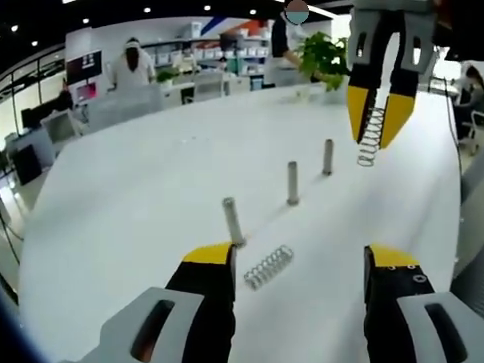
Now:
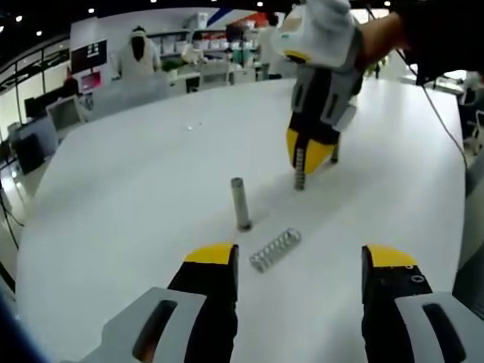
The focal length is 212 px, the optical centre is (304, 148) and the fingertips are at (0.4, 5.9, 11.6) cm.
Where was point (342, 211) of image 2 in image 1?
[337, 223]
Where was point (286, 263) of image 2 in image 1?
[279, 280]
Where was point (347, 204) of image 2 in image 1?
[342, 216]
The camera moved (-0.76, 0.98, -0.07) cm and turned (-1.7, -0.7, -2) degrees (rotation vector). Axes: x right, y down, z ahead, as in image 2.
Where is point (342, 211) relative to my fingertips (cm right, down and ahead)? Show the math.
Same point in image 1: (337, 223)
Lens distortion: small
Corrected for the turn = (337, 223) rotated by (1.7, 0.7, 2) degrees = (337, 217)
Shift in y = 217 − 211 = 6 px, too small to triangulate
Depth by eye ≈ 23.7 cm
Right of the camera ≈ 4.4 cm
Down from the camera ≈ 7.4 cm
From the fingertips = (right, down, depth) − fingertips = (4.4, 7.4, 23.7) − (0.4, 5.9, 11.6) = (4.0, 1.5, 12.1) cm
Between the fingers? no
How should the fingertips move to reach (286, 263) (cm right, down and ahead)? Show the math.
Same point in image 1: (279, 280)
Lens distortion: too large to triangulate
Depth by eye ≈ 16.9 cm
Right of the camera ≈ -1.6 cm
Down from the camera ≈ 10.3 cm
From the fingertips = (right, down, depth) − fingertips = (-1.6, 10.3, 16.9) − (0.4, 5.9, 11.6) = (-2.0, 4.4, 5.3) cm
Between the fingers? no
